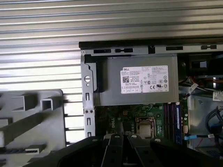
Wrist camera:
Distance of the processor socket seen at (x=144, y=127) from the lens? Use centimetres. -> ~36.6 centimetres.
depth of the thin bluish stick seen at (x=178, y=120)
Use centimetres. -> ~34.7 centimetres.
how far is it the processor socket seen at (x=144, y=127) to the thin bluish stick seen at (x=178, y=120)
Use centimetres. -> ~8.7 centimetres.
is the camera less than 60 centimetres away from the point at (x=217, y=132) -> Yep.
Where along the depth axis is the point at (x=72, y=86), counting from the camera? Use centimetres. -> ~37.9 centimetres.
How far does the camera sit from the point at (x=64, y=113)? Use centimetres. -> ~38.1 centimetres.
